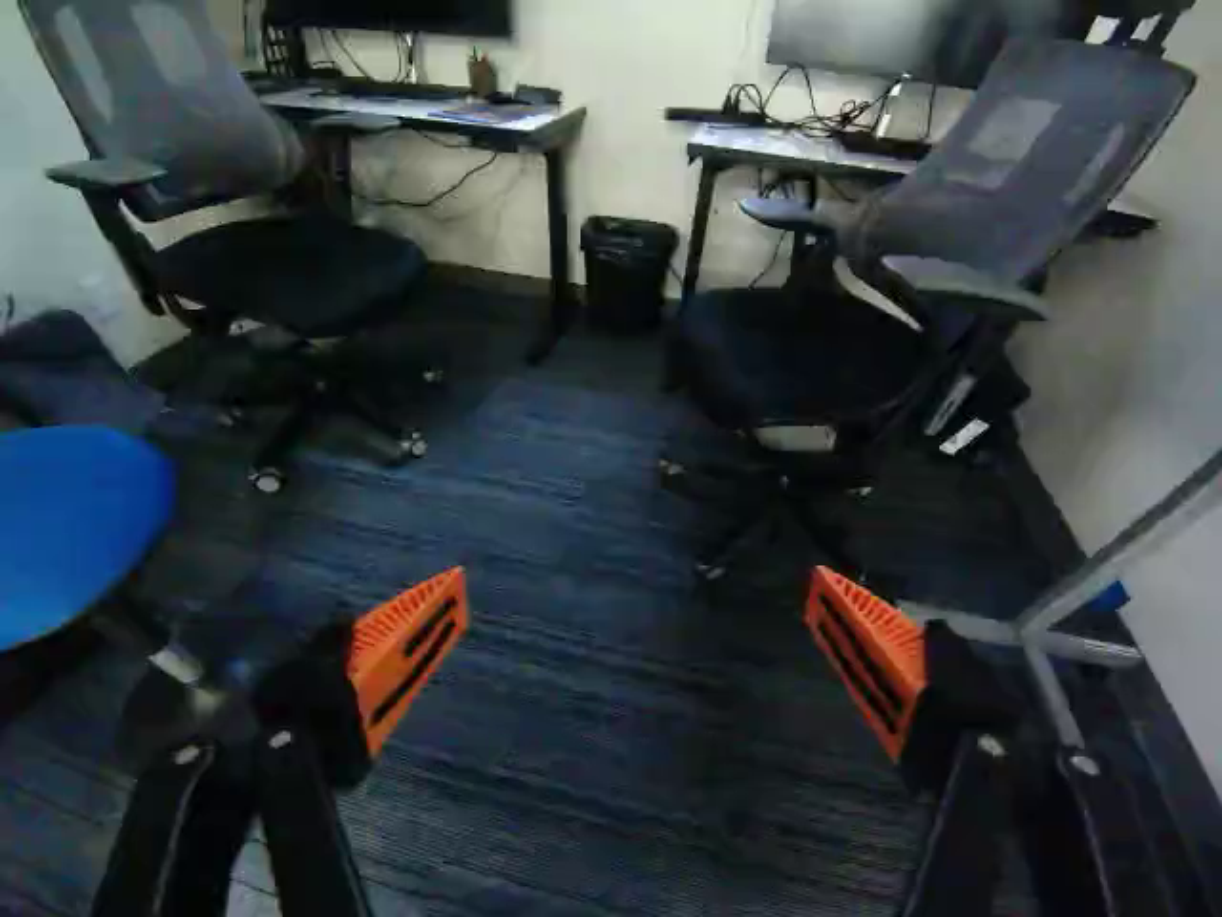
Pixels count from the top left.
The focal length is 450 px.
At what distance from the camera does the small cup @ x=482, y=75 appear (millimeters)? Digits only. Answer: 1576
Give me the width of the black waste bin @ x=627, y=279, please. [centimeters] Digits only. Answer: 32.5
